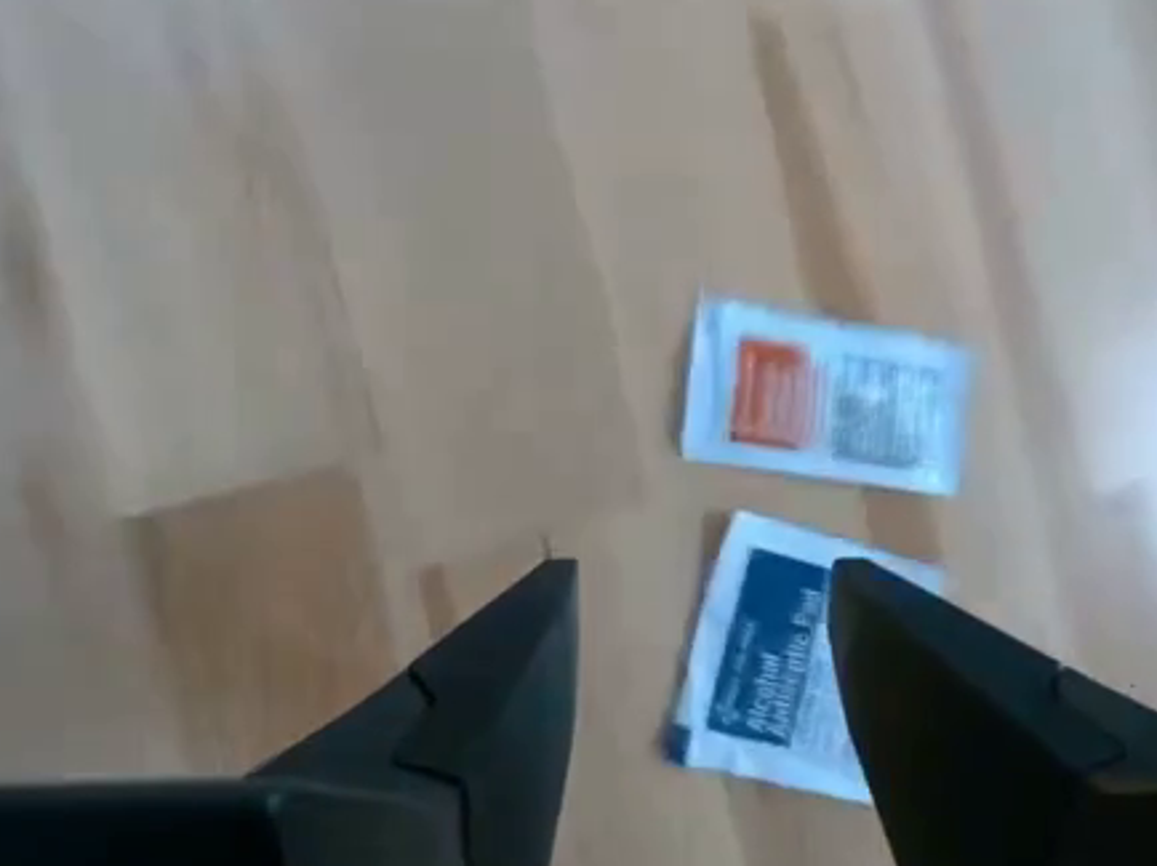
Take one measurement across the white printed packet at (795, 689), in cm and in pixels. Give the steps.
Physical span: about 5.0 cm
Edges: (770, 781), (837, 539)
Span in pixels = sqrt((837 - 770)^2 + (781 - 539)^2) = 251 px
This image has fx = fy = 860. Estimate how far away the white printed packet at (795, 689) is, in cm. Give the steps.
Depth = focal length * physical span / span in pixels = 860 * 5.0 / 251 = 17.1 cm
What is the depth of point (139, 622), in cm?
14.2
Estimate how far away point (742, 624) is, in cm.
17.1
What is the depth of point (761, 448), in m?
0.17
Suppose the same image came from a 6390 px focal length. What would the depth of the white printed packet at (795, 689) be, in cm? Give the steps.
Depth = focal length * physical span / span in pixels = 6390 * 5.0 / 251 = 127.3 cm
